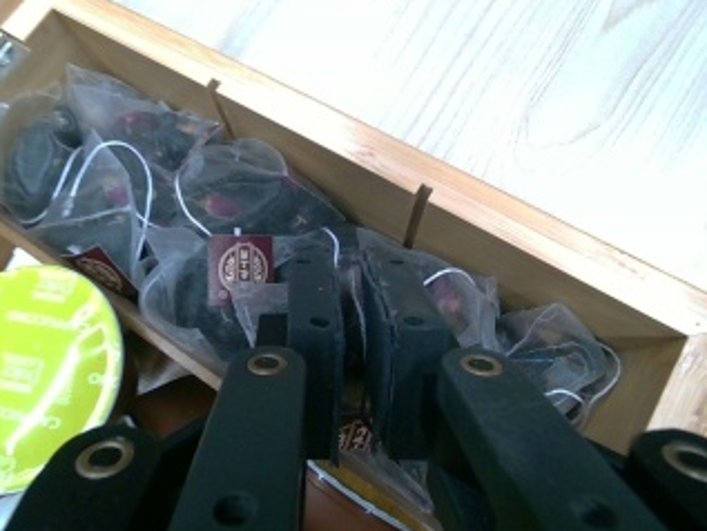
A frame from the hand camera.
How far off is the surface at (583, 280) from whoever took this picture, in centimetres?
It's roughly 12.1 cm from the lens.
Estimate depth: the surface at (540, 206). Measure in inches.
Close to 8.2 in.
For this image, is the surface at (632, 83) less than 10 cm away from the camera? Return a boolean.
false
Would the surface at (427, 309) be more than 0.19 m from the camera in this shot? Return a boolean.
false
